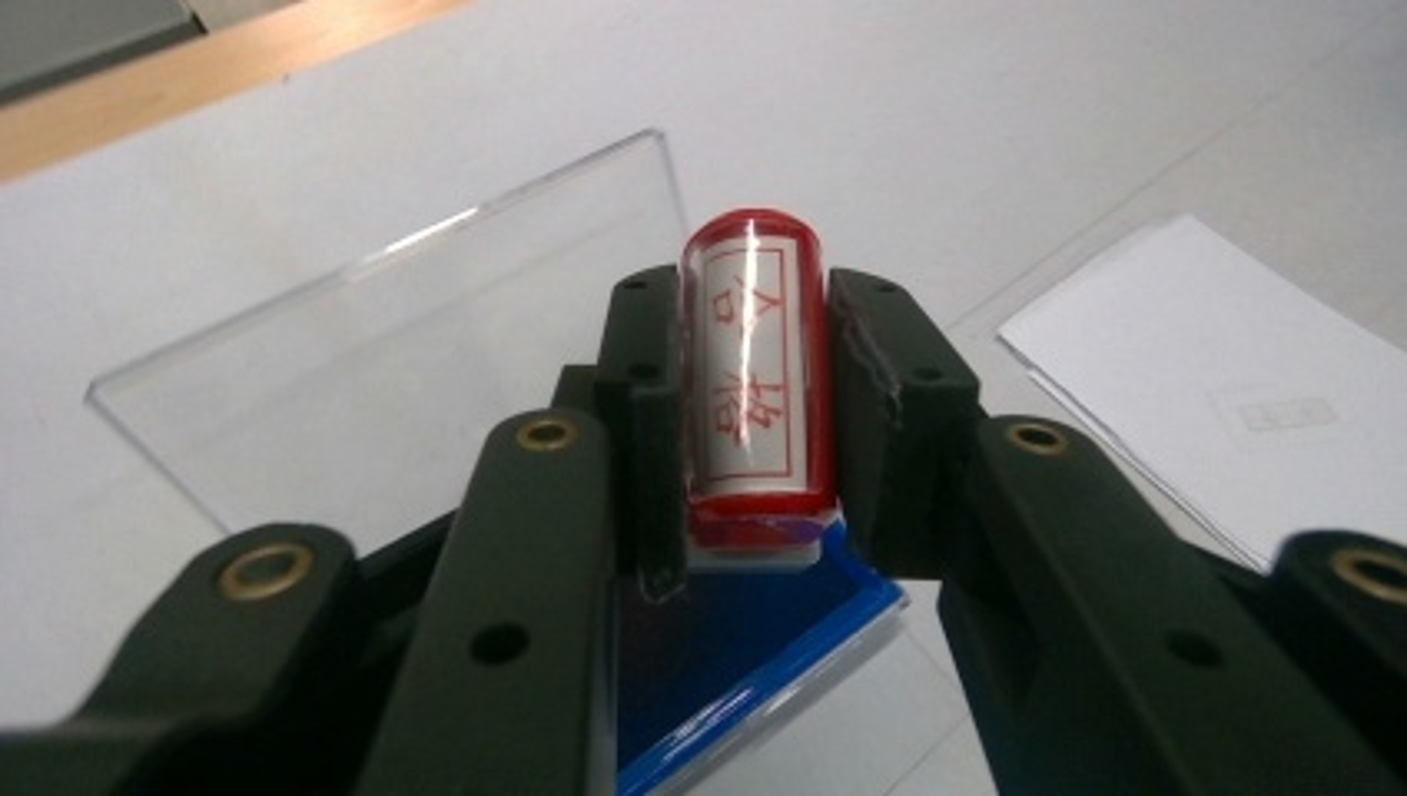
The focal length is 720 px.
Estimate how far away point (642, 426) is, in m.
0.083
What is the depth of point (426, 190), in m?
0.301
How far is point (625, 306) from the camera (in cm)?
10.3
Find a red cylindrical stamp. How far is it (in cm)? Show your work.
Pixel: (758, 446)
Edge pixels: (752, 210), (763, 548)
Size in pixels = sqrt((763 - 752)^2 + (548 - 210)^2) = 338 px
True size ≈ 5.1 cm
Distance from the camera = focal length * true size / size in pixels = 720 * 5.1 / 338 = 10.9 cm
